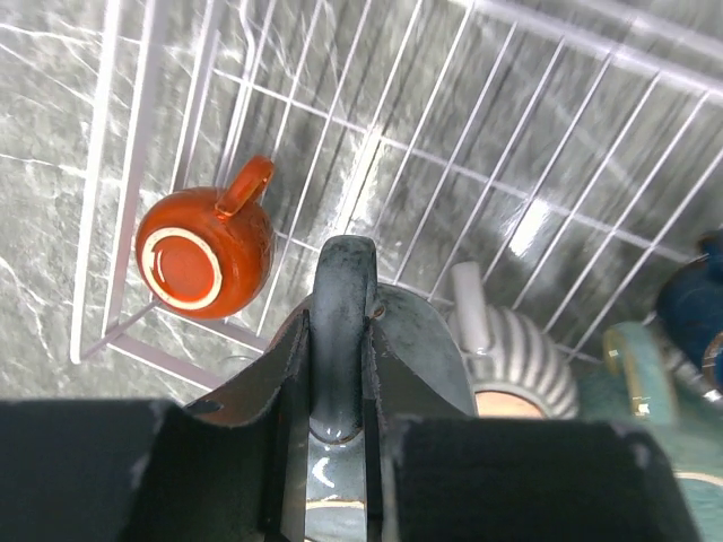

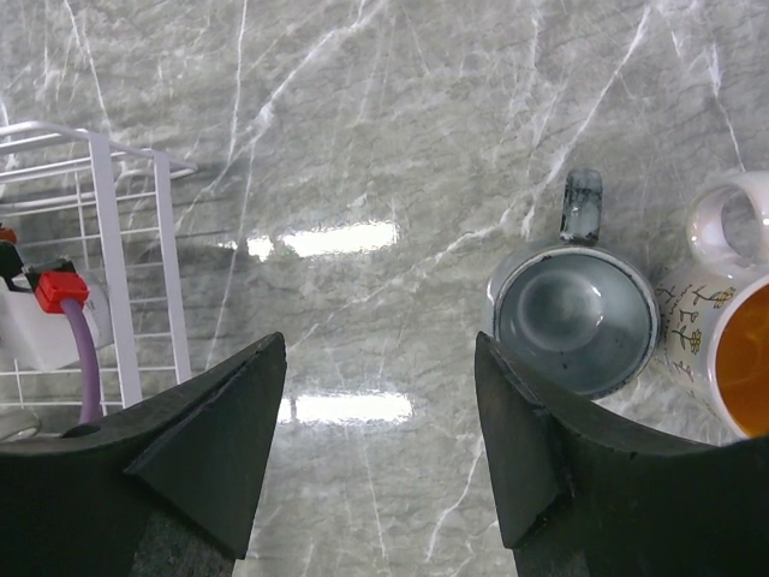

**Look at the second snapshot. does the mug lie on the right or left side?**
Right.

